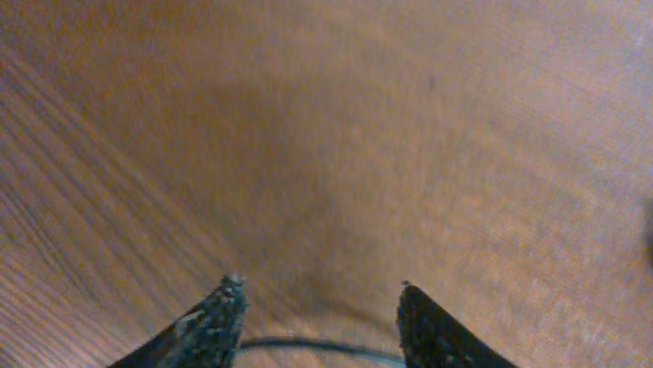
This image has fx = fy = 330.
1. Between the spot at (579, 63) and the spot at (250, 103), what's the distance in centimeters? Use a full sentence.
The distance separating the spot at (579, 63) and the spot at (250, 103) is roughly 18.1 cm.
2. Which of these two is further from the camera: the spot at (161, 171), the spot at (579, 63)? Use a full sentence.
Given the spot at (161, 171) and the spot at (579, 63), the farther one from the lens is the spot at (579, 63).
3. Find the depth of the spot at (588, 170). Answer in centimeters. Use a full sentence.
Judging by eye, the spot at (588, 170) is 16.0 cm from the camera.
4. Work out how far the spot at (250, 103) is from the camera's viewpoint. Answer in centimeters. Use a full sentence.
The spot at (250, 103) is at a depth of 15.8 cm.
